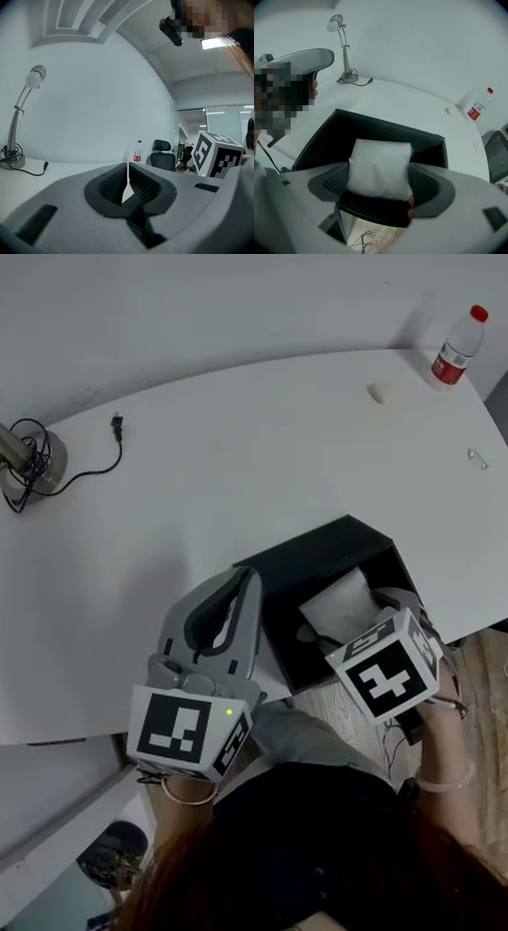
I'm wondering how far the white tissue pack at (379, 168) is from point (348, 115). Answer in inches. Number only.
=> 4
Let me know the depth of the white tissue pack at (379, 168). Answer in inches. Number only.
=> 3
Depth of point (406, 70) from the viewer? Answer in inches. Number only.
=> 16
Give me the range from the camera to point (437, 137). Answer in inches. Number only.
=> 4
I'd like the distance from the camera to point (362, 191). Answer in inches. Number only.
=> 3
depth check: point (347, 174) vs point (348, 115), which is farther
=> point (348, 115)
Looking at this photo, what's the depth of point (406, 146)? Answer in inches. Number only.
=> 4
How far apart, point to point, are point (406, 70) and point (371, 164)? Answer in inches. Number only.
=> 21
